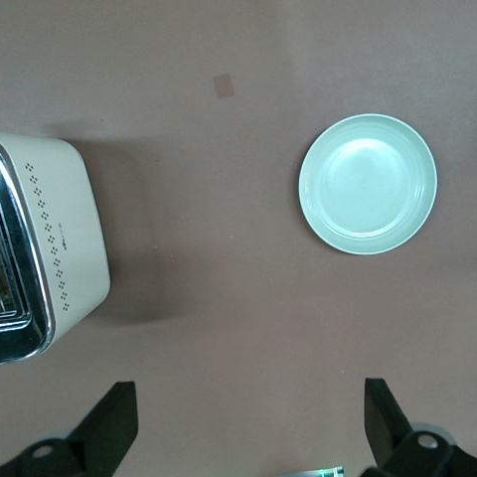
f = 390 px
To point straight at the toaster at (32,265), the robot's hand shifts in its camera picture up.
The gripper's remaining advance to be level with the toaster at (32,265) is 23.4 centimetres.
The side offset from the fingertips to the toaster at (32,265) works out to 24.5 centimetres to the left.
